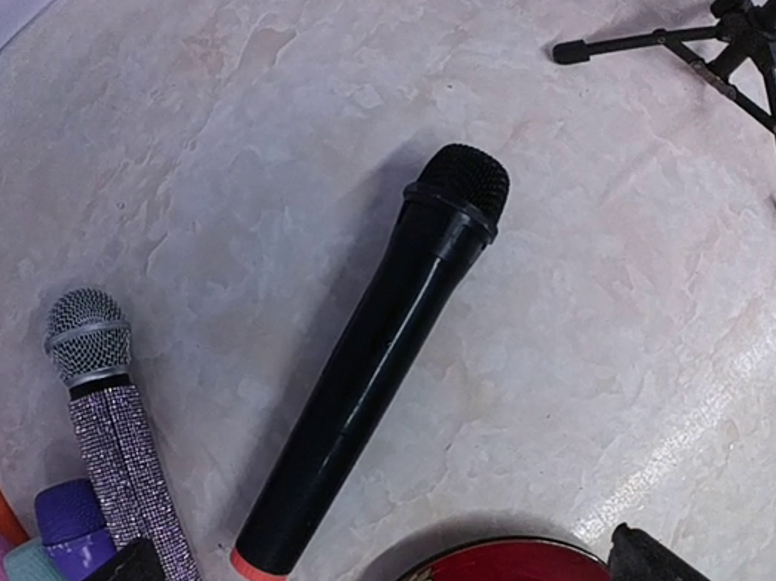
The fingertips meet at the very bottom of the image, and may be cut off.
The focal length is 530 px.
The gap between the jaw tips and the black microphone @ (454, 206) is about 6.7 inches.
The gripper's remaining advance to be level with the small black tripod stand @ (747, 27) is 7.7 inches.
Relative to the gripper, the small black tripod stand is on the right.
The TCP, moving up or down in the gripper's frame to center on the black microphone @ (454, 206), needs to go 1.1 inches up.
